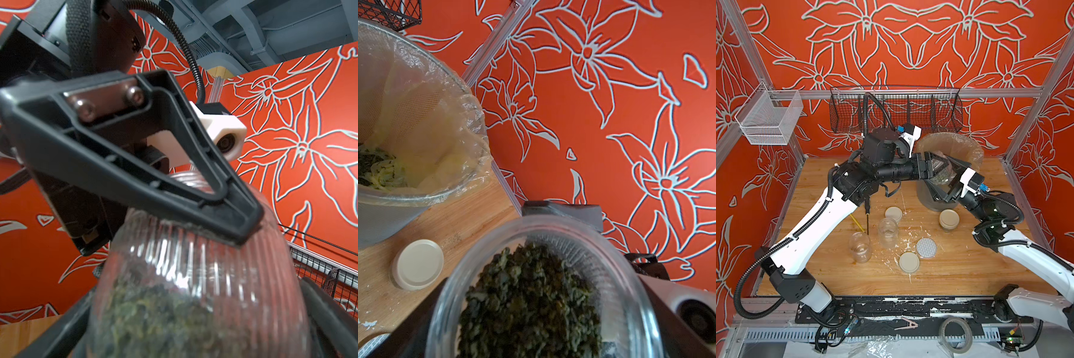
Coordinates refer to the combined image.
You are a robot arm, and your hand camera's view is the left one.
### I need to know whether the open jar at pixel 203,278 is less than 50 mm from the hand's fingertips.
Yes.

